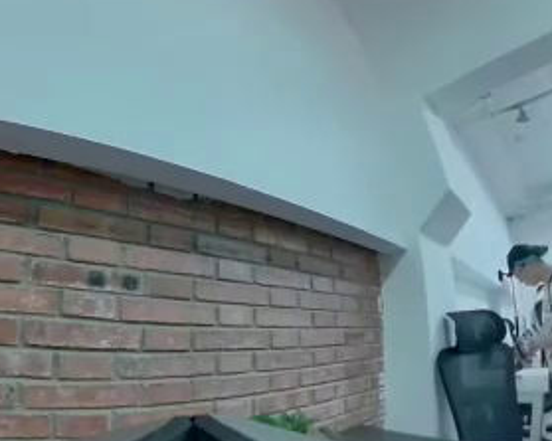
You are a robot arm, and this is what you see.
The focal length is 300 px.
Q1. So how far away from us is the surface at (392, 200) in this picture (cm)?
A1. 124.4 centimeters

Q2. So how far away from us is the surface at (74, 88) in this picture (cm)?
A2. 43.9 centimeters

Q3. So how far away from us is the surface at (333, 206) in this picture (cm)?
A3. 90.0 centimeters

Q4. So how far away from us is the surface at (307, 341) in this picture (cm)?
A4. 85.9 centimeters

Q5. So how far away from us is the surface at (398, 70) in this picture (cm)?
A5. 150.2 centimeters

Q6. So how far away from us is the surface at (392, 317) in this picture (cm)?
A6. 118.3 centimeters

